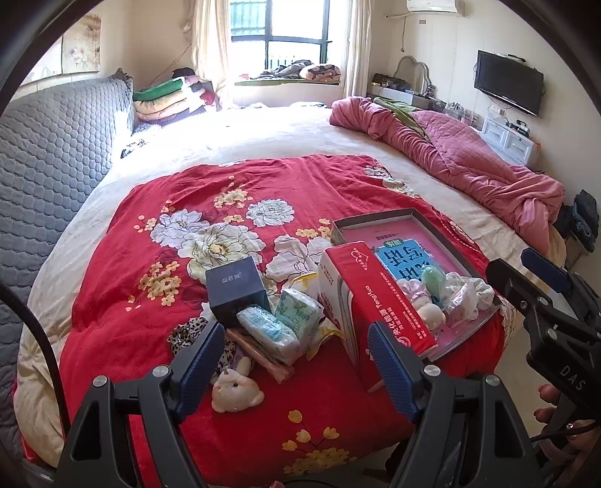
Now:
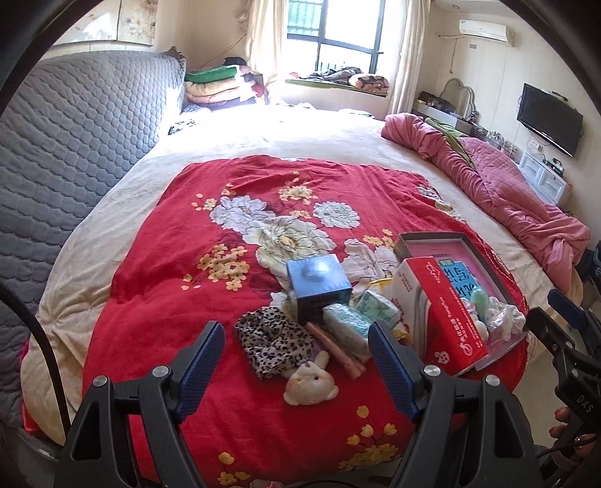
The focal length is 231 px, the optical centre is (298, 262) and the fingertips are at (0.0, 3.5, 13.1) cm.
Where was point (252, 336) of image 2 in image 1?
[181, 347]
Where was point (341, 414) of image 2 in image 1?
[271, 420]
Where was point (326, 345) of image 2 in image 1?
[246, 351]
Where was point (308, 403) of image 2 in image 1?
[232, 410]
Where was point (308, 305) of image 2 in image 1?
[227, 311]
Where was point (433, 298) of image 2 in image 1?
[356, 288]
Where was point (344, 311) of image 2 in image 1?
[256, 315]
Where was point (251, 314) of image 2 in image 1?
[180, 326]
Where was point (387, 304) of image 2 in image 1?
[305, 302]
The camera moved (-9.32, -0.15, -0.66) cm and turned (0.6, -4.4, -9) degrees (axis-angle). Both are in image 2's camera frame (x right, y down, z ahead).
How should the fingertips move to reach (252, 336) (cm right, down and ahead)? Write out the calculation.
In image 1: (181, 347)
Lens distortion: too large to triangulate
Estimated depth ≈ 28.2 cm
Right of the camera ≈ -5.8 cm
Down from the camera ≈ 9.4 cm
Offset = (right, down, depth) - fingertips = (-5.8, 9.4, 28.2) - (0.0, 3.5, 13.1) = (-5.8, 5.9, 15.1) cm
Between the fingers? no
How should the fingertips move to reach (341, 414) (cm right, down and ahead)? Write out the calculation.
In image 1: (271, 420)
Lens distortion: too large to triangulate
Estimated depth ≈ 22.9 cm
Right of the camera ≈ 5.1 cm
Down from the camera ≈ 18.1 cm
Offset = (right, down, depth) - fingertips = (5.1, 18.1, 22.9) - (0.0, 3.5, 13.1) = (5.1, 14.6, 9.8) cm
Between the fingers? no
